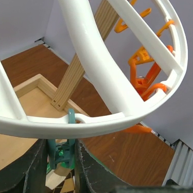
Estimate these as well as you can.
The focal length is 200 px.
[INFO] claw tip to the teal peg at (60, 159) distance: 13 mm
